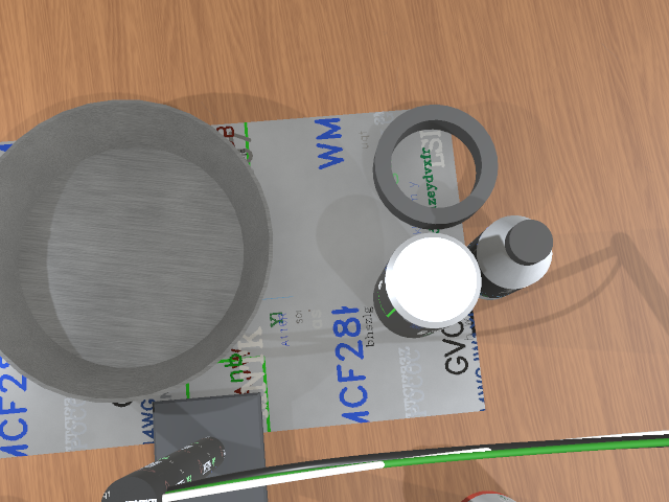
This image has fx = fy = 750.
| the pan seen at <113, 250> camera range | 62 centimetres |
| deeper object, pixel <218, 364> vs the can seen at <427, 286> | pixel <218, 364> |
| the bottle seen at <511, 255> depth estimate | 51 centimetres |
| depth reading for pixel <475, 246> | 57 centimetres |
| pixel <89, 298> depth | 62 centimetres |
| pixel <200, 183> depth (from camera) | 64 centimetres |
| pixel <390, 124> z distance from camera | 63 centimetres |
| distance from camera to pixel <192, 425> | 59 centimetres |
